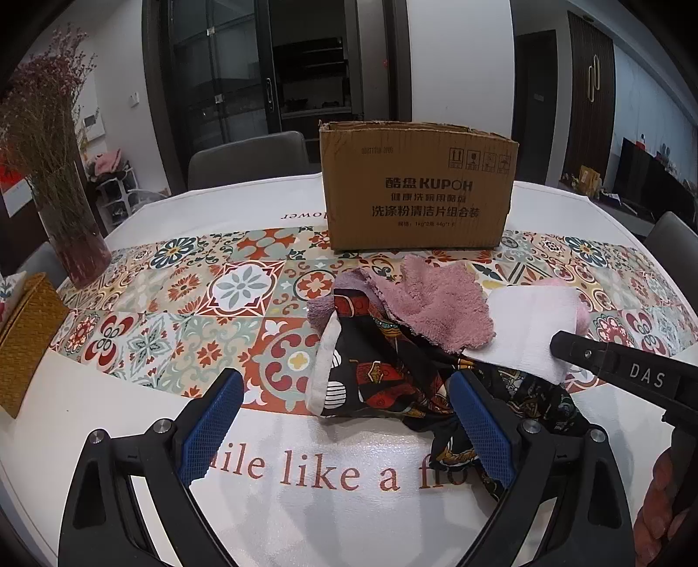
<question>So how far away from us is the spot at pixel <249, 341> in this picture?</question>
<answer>0.24 m</answer>
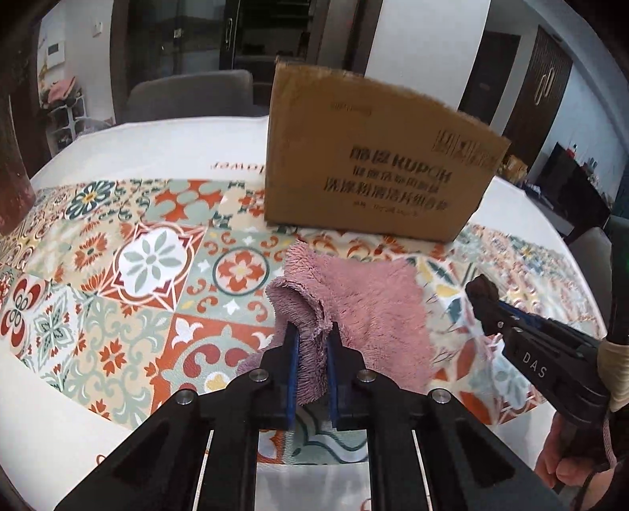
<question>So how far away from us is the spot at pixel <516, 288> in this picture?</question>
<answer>0.25 m</answer>
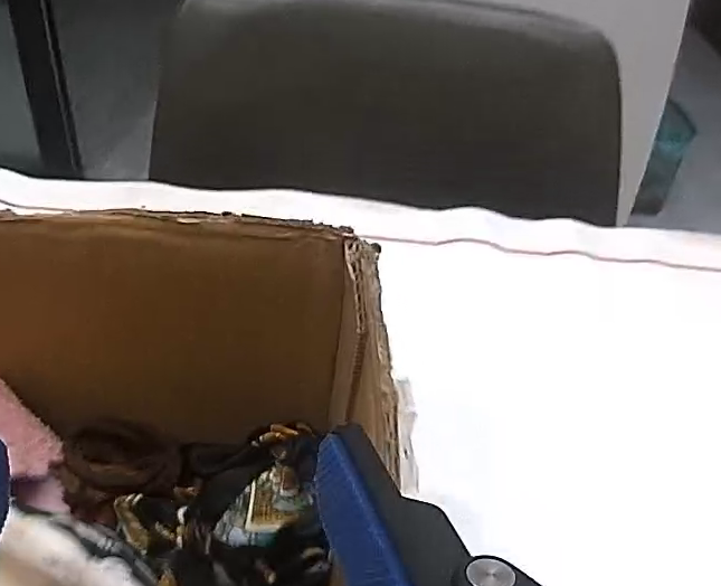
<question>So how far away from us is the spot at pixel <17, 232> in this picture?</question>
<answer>0.21 m</answer>
